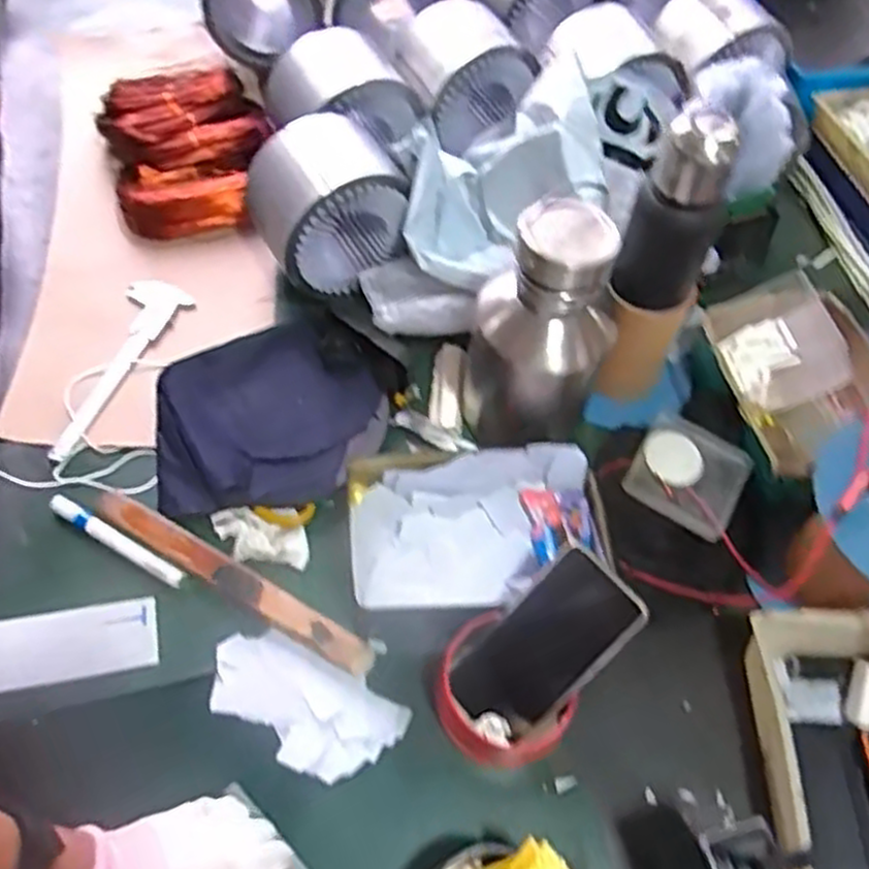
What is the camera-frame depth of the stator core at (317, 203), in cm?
82.1
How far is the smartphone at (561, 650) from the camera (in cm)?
59.3
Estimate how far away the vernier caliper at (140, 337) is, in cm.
79.7
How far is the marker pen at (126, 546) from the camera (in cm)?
68.5
